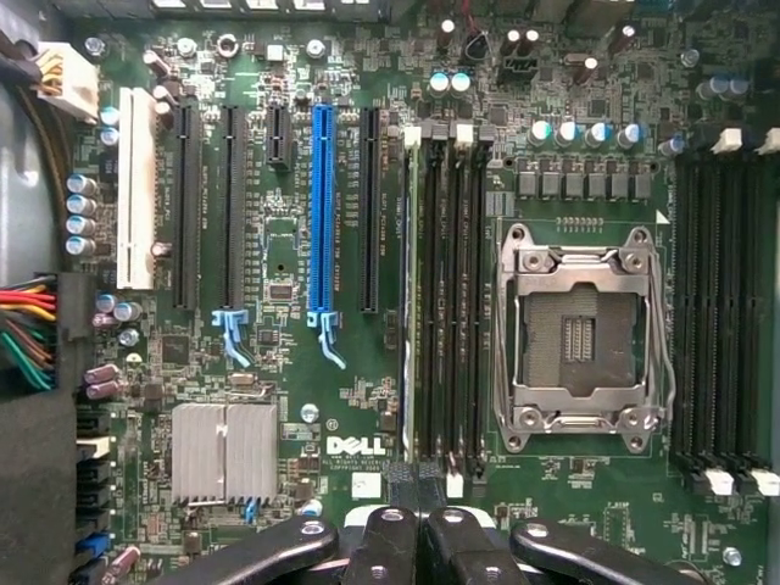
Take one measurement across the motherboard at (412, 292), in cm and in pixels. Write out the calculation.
Actual size ≈ 30.6 cm
Edge pixels: (98, 292), (772, 292)
Size in the image = 772 - 98 = 674 px
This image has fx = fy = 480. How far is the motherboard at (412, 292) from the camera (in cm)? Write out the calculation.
Distance from the camera = focal length * actual size / size in the image = 480 * 30.6 / 674 = 21.8 cm
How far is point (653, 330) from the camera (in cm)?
21.6
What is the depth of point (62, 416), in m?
0.19
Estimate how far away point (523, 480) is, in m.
0.22
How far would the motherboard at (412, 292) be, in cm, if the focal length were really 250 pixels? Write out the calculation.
Distance from the camera = focal length * actual size / size in the image = 250 * 30.6 / 674 = 11.4 cm
